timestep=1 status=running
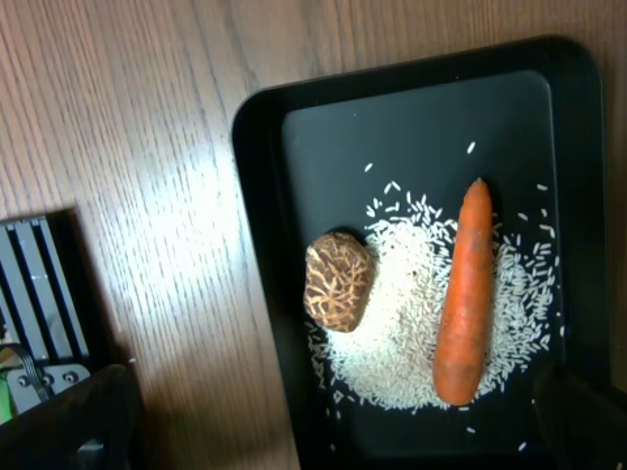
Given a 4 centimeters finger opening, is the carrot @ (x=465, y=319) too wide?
no

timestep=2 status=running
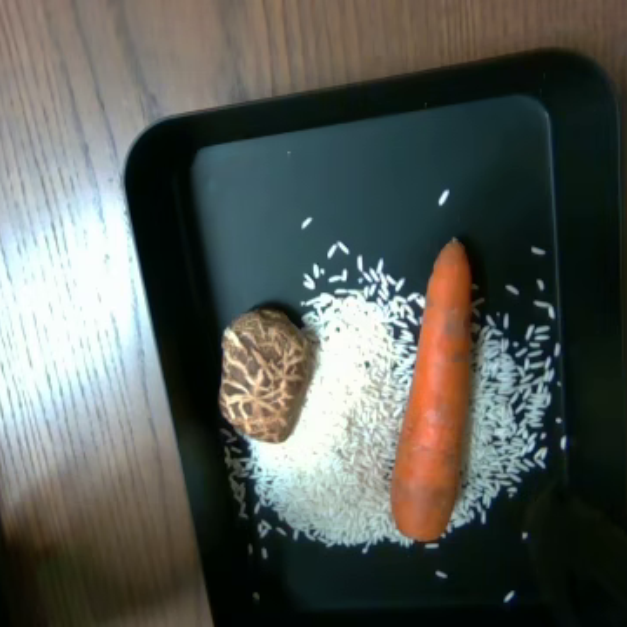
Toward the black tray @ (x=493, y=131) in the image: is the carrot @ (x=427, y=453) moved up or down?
up

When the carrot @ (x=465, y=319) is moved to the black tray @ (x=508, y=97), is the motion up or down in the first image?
up

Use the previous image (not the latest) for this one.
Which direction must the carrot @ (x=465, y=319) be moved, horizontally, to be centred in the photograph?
left

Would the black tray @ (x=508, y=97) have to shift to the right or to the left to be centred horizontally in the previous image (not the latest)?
left

